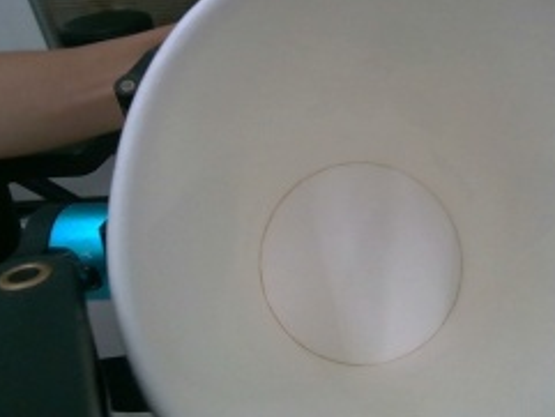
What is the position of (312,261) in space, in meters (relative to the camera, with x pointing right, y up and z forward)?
(0.007, -0.011, 0.103)

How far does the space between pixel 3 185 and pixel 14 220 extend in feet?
0.146

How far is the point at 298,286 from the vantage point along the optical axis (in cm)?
10.1

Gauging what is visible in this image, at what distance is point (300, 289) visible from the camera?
101 mm

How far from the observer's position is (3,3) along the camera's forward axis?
2242mm

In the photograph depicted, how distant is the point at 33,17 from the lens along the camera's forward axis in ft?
7.442

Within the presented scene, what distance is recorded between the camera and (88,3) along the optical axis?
224.3 cm

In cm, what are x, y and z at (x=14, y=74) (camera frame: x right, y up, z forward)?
(-18.5, 9.6, 37.7)

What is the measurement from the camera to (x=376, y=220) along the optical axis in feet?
0.341

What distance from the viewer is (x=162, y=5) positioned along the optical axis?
2233 mm

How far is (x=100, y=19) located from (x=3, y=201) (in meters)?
1.584

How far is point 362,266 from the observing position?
0.339 feet

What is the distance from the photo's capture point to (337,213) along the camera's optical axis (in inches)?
4.10

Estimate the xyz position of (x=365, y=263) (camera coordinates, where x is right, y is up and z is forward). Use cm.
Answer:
(1.9, -1.2, 10.4)
